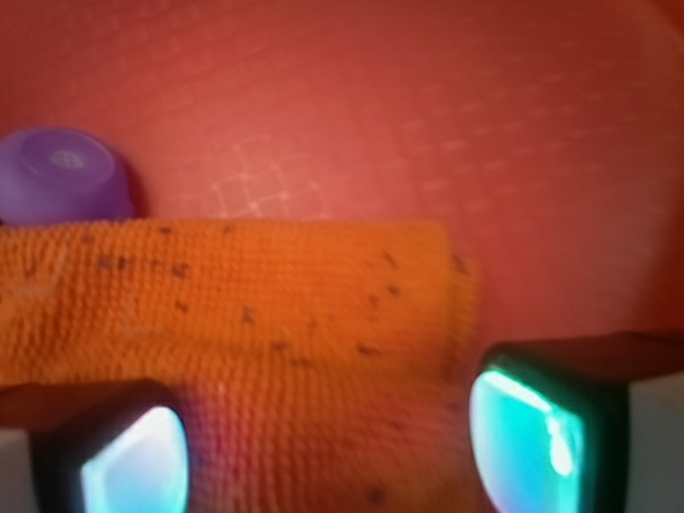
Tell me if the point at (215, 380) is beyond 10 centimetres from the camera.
no
